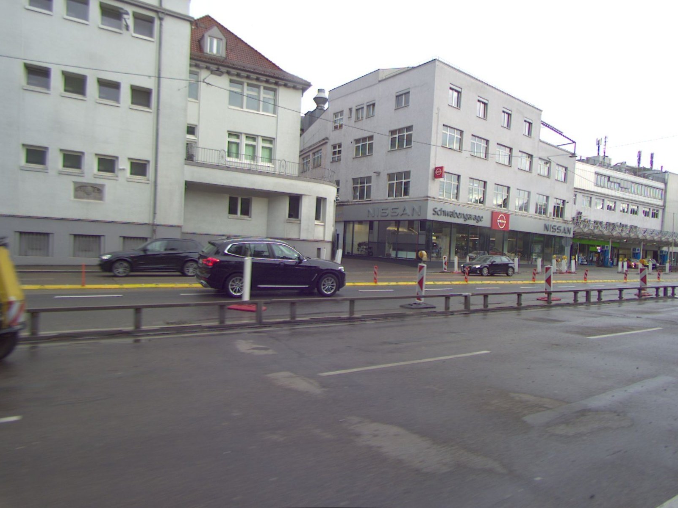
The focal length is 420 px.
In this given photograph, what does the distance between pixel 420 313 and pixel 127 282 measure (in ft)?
29.3

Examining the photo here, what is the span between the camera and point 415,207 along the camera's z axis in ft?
117

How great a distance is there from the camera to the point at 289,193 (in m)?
28.5

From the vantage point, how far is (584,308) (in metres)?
12.8

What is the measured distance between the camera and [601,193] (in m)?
76.0

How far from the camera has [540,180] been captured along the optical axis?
47.5m

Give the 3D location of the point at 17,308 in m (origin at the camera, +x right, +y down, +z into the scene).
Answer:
(-4.24, 0.69, 5.44)

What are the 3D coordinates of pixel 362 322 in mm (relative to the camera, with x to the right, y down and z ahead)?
(506, 1430, 9079)

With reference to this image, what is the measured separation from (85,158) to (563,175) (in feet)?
165

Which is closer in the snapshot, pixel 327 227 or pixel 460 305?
pixel 460 305

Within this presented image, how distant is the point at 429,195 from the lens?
117ft

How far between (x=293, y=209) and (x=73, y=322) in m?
21.3

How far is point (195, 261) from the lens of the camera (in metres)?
11.1

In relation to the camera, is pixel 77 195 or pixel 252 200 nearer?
pixel 77 195

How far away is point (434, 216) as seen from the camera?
3586 cm

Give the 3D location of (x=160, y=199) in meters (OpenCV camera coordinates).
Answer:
(-10.00, -2.93, 23.25)

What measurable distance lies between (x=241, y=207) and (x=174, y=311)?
2304 cm

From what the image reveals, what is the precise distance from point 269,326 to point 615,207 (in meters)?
89.4

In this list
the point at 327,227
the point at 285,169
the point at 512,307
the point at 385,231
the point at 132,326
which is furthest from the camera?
the point at 385,231

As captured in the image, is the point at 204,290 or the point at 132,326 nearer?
the point at 132,326

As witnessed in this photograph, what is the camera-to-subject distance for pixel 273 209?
28.2 m

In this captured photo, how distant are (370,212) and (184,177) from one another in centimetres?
2019

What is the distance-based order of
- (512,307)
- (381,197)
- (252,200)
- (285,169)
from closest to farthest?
1. (512,307)
2. (252,200)
3. (285,169)
4. (381,197)
